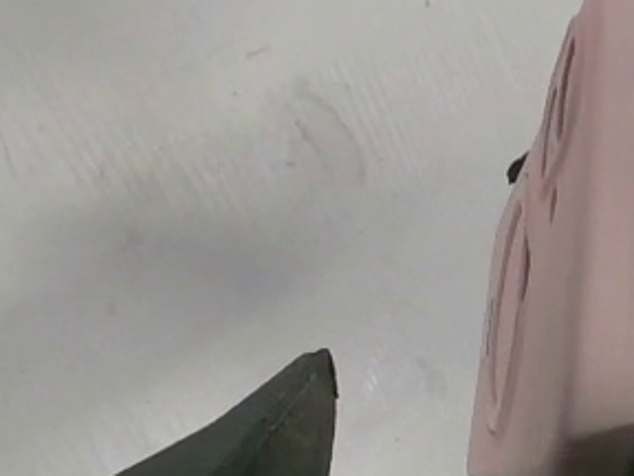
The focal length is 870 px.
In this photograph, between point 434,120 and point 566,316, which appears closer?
point 566,316

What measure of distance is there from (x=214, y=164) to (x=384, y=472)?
0.14 meters

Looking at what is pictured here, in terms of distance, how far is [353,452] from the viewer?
13.60 inches

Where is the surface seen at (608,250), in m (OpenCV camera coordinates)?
(0.039, 0.002, 0.111)

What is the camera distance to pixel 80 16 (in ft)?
1.00

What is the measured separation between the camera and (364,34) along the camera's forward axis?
0.36 metres

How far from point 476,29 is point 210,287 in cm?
16.8

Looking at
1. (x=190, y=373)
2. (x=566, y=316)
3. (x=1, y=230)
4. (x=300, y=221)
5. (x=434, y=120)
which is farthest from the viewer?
(x=434, y=120)

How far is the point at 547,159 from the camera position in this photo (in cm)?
13.6

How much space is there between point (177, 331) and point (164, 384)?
0.74 inches

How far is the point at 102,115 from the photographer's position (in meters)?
0.31

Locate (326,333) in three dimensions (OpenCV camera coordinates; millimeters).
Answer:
(4, 38, 343)

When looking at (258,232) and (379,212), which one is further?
(379,212)

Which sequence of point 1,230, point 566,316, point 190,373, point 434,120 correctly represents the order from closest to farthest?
point 566,316 → point 1,230 → point 190,373 → point 434,120

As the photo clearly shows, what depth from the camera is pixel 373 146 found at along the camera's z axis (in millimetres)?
357

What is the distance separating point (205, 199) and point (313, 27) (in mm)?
82

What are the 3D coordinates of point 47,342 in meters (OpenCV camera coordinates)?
(-0.085, 0.034, 0.296)

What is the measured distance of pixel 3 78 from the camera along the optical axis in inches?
11.58

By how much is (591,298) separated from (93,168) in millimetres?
226

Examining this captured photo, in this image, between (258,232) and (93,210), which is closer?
(93,210)

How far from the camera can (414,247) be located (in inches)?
14.35

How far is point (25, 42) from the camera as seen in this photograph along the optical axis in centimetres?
29.8

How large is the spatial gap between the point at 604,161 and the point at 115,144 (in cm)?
22.3
